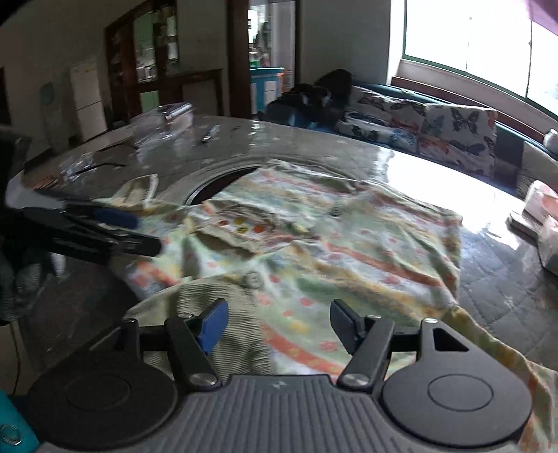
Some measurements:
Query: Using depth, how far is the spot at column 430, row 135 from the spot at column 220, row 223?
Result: 1.75 m.
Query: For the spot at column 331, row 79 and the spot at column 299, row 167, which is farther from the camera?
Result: The spot at column 331, row 79.
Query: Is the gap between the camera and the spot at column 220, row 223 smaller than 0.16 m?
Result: No.
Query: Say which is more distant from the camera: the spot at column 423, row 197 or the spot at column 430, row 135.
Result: The spot at column 430, row 135.
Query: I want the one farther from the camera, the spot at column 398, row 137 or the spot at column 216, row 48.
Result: The spot at column 216, row 48.
